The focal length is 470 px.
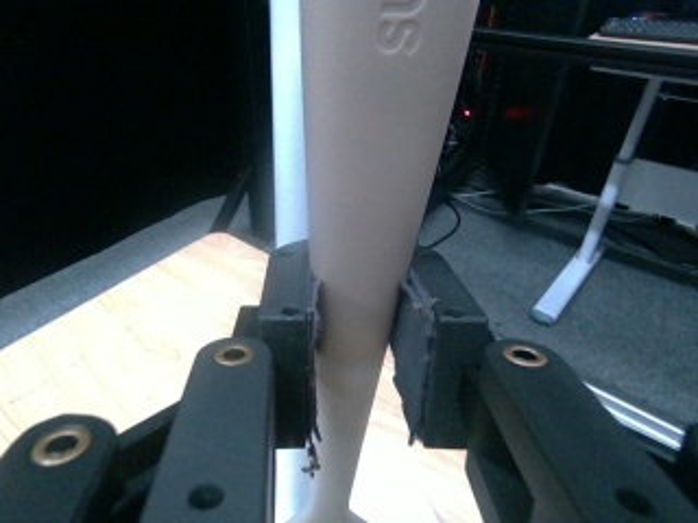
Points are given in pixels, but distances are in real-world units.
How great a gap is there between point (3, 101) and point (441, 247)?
4.562 feet

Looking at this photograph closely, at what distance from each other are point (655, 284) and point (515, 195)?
53.3 centimetres

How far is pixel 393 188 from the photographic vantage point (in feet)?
0.25

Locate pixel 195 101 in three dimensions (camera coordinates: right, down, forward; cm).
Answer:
(-52.0, -54.2, 155.4)

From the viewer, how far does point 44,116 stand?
1.19 meters

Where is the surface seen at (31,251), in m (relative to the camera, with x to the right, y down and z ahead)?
(-0.936, -0.030, 1.307)

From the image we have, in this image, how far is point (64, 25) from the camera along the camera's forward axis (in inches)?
45.20

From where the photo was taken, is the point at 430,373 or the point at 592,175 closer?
the point at 430,373

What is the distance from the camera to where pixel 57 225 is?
1340 mm

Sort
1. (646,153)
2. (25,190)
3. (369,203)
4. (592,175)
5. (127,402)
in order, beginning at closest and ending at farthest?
(369,203) → (127,402) → (25,190) → (646,153) → (592,175)

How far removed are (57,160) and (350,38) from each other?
4.862ft

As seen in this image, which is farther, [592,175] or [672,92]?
[592,175]

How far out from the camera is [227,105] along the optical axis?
167.1 cm

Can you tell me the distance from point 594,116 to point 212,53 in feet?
4.57

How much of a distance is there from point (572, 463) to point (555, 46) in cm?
104.9

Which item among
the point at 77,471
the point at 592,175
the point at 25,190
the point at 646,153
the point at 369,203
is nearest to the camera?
the point at 77,471

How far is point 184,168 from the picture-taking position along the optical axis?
5.352 feet

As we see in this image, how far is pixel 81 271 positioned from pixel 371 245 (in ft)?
5.45

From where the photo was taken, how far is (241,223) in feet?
5.70

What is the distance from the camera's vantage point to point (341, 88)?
2.61 inches

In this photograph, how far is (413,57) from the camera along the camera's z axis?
64mm

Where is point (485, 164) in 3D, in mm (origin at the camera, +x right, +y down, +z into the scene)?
(586, -423, 2125)

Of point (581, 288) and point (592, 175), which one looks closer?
point (581, 288)
